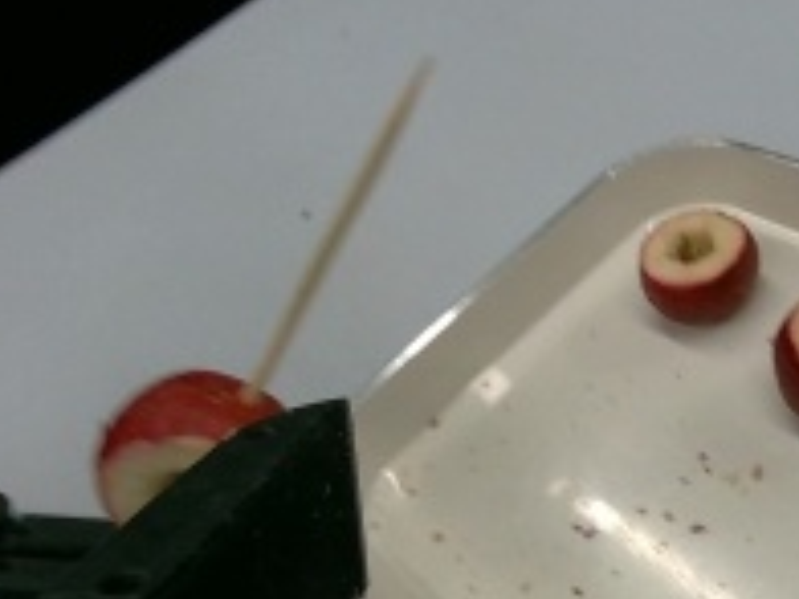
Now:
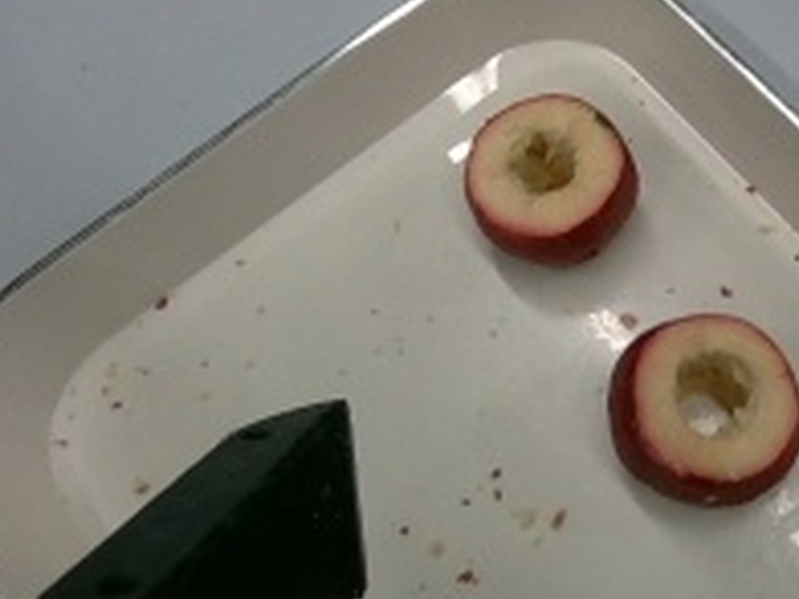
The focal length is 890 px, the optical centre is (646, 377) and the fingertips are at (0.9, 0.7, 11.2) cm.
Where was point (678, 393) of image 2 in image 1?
out of view
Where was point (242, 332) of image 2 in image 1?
[495, 424]
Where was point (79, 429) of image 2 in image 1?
[386, 515]
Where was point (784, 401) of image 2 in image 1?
out of view
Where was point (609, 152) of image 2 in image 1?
[734, 230]
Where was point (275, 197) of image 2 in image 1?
[504, 338]
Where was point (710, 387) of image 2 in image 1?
out of view
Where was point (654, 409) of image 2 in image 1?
out of view
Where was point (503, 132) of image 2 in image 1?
[659, 239]
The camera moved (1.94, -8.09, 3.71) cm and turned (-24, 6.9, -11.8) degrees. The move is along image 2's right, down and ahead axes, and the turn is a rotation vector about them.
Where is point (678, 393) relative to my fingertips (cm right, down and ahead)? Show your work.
In image 1: out of view, so can't triangulate
Estimated depth ≈ 13.9 cm
Right of the camera = (x − centre x) × depth ÷ focal length = (678 − 646) × 13.9 ÷ 890 = 0.5 cm
Down from the camera = (y − centre y) × depth ÷ focal length = (393 − 377) × 13.9 ÷ 890 = 0.2 cm
Offset = (right, down, depth) − fingertips = (0.5, 0.2, 13.9) − (0.9, 0.7, 11.2) = (-0.4, -0.5, 2.7) cm
Between the fingers? no
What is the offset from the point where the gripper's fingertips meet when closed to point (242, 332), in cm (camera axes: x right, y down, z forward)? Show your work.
In image 1: (495, 424)
Lens distortion: small
Without the rotation = (495, 424) rotated by (24, -6.9, 11.8) degrees = (399, -16)
Disparity in y = -16 − 332 = -348 px
Pixels from centre = -16 − 377 = -393 px
Depth = (focal length × move down − pixels from centre × move ahead) ÷ disparity = (890 × (-8.09) − (-393) × 3.71) ÷ (-348) = (-7200.1 − (-1458.03)) ÷ (-348) = -5742.07 ÷ (-348) = 16.5 cm
Right of the camera = (x − centre x) × depth ÷ focal length = (242 − 646) × 16.5 ÷ 890 = -7.5 cm
Down from the camera = (y − centre y) × depth ÷ focal length = (332 − 377) × 16.5 ÷ 890 = -0.8 cm
Offset = (right, down, depth) − fingertips = (-7.5, -0.8, 16.5) − (0.9, 0.7, 11.2) = (-8.4, -1.5, 5.3) cm
Between the fingers? no
